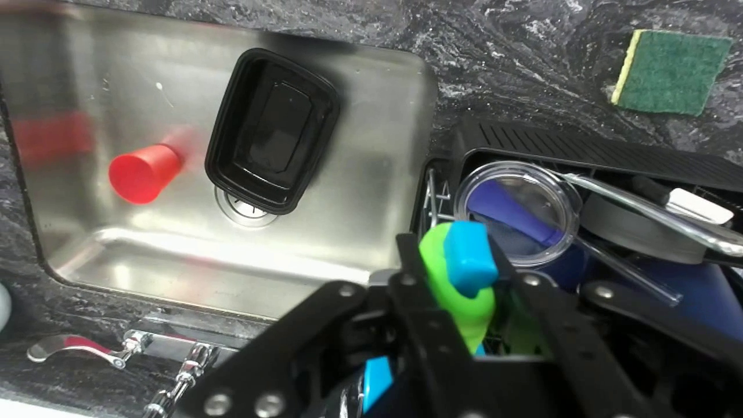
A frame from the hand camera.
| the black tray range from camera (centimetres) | 65.6 |
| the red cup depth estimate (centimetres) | 62.4 |
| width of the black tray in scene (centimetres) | 16.0 |
